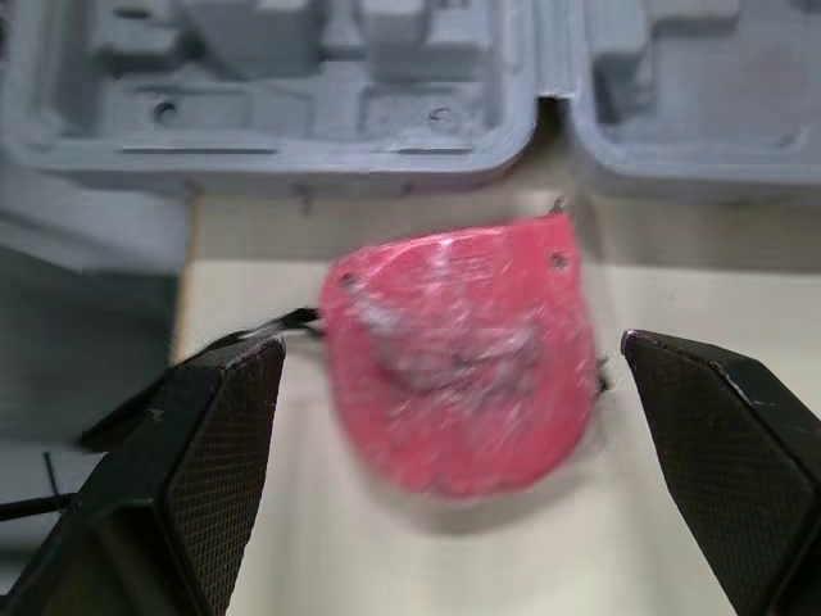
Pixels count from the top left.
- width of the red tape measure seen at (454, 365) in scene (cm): 5.8
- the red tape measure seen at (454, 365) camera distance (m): 0.106
